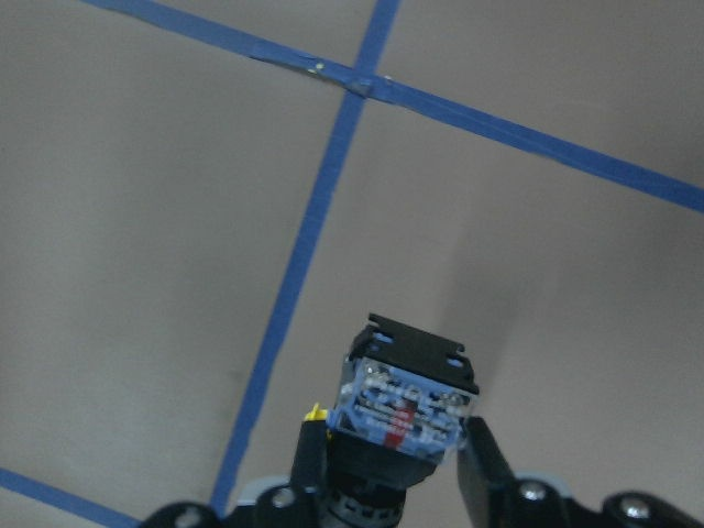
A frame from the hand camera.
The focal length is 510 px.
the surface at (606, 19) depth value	8.5 in
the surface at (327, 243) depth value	9.3 in
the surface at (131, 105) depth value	9.2 in
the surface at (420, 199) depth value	9.1 in
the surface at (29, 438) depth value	9.9 in
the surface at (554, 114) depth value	8.7 in
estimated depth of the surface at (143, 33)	9.1 in
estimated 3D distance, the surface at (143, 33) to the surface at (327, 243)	5.0 in
